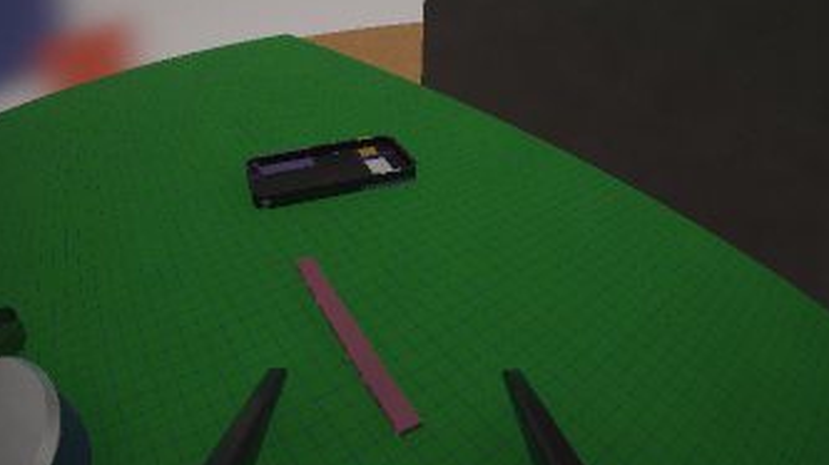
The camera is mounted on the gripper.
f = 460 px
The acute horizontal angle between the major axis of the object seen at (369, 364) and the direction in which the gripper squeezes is 61°.
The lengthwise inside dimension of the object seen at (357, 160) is 112 mm.
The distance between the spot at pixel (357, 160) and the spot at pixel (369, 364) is 191 mm.
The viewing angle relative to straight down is 54°.
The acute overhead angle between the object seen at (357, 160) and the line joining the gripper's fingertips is 22°.
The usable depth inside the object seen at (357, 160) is 8 mm.
